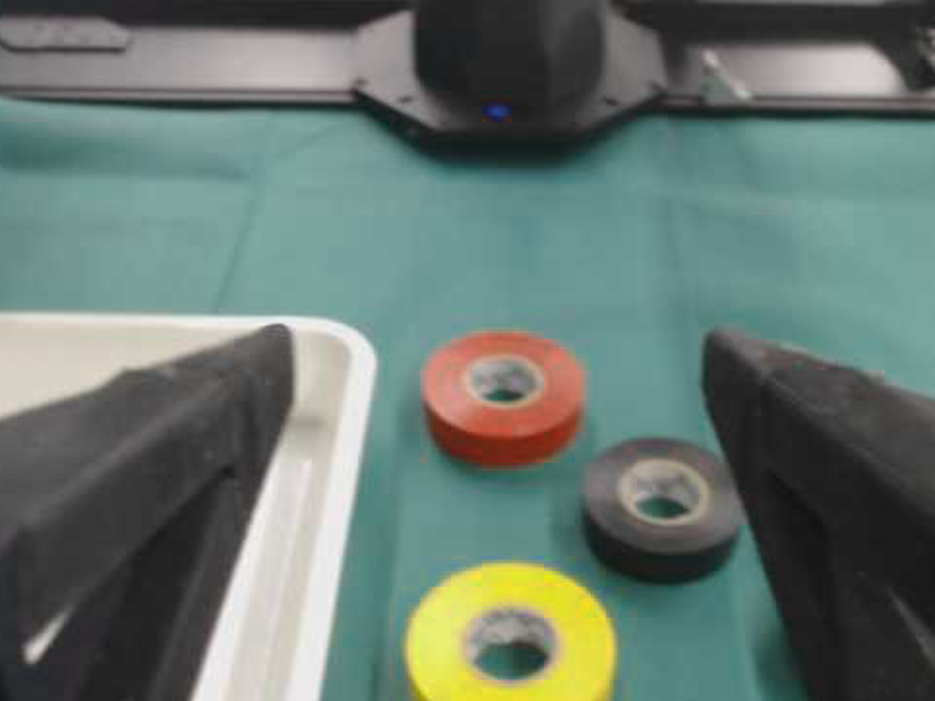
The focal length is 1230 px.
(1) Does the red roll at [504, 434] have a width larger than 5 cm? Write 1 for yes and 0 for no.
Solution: 1
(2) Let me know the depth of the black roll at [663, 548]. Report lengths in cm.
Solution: 48.3
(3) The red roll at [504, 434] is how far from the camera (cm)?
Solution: 53.9
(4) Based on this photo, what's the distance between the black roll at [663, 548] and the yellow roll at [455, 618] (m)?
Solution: 0.088
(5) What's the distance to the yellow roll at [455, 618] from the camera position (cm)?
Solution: 45.4
